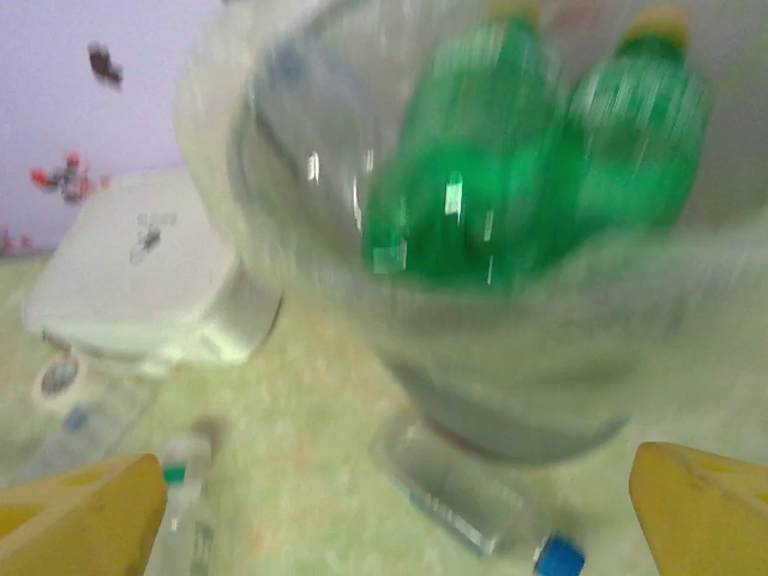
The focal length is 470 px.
Which way should a virtual pan shift the view, left or right, so that the green bottle at (641,108) drifts toward the edge?
Left.
Would cropping away the left half of this picture keep the green bottle at (641,108) in view?
Yes.
